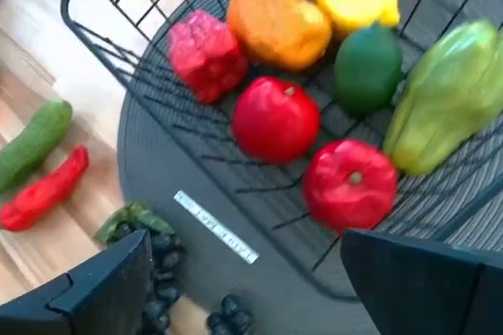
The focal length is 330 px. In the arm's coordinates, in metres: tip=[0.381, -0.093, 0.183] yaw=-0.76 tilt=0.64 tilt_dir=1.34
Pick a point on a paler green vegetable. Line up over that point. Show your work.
Paler green vegetable: pixel (464, 76)
Going straight down, the gripper lands at: (307, 245)
Gap right in the image ≈ 0.106 m
Gap up in the image ≈ 0.103 m
Image right, in the arm's axes = (cos(yaw), sin(yaw)) = (cos(-0.76), sin(-0.76)) = (0.725, -0.689)
Image up, in the arm's axes = (-sin(yaw), cos(yaw)) = (0.689, 0.725)
Move = gap right × image right + gap up × image up = 0.106 × (0.725, -0.689) + 0.103 × (0.689, 0.725) = (0.148, 0.002) m
Goal = tip + move = (0.381, -0.093) + (0.148, 0.002) = (0.529, -0.091) m
Length of the move = √(0.148² + 0.002²) = 0.148 m
Lined up before moving (within 0.02 m)? 0.148 ≥ 0.02, so no
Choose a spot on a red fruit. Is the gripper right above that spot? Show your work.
Red fruit: pixel (350, 176)
Going straight down, the gripper lands at: (307, 245)
Gap right in the image ≈ 0.037 m
Gap up in the image ≈ 0.046 m
Image right, in the arm's axes = (cos(yaw), sin(yaw)) = (cos(-0.76), sin(-0.76)) = (0.725, -0.689)
Image up, in the arm's axes = (-sin(yaw), cos(yaw)) = (0.689, 0.725)
Move = gap right × image right + gap up × image up = 0.037 × (0.725, -0.689) + 0.046 × (0.689, 0.725) = (0.059, 0.008) m
Goal = tip + move = (0.381, -0.093) + (0.059, 0.008) = (0.440, -0.085) m
Length of the move = √(0.059² + 0.008²) = 0.060 m
Lined up (within 0.02 m)? 0.060 ≥ 0.02, so no
